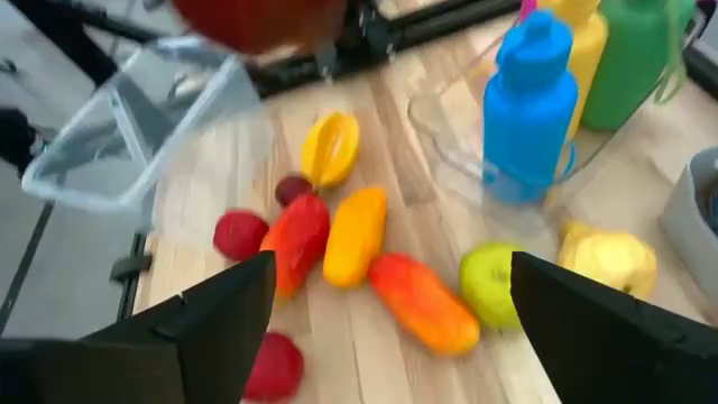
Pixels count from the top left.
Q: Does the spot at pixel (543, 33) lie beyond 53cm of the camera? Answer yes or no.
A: No
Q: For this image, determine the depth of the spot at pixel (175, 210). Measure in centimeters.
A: 40.0cm
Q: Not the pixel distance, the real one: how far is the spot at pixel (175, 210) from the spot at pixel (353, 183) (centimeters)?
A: 21.2cm
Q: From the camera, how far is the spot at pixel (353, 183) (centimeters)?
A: 47.0cm
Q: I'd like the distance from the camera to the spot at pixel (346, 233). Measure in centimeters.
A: 37.7cm
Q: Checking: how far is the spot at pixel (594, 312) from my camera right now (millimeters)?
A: 71mm
